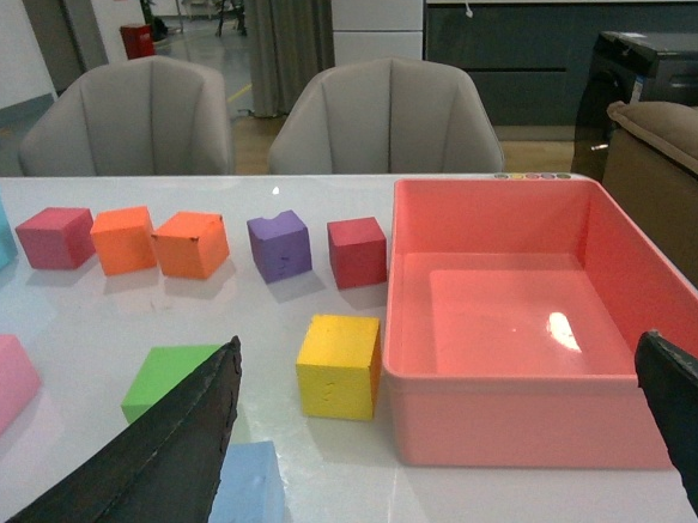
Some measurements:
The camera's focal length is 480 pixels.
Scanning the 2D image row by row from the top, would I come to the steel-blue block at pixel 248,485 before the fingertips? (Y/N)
N
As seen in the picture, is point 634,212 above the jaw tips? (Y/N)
Y
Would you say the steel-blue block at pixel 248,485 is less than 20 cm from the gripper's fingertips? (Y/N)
N
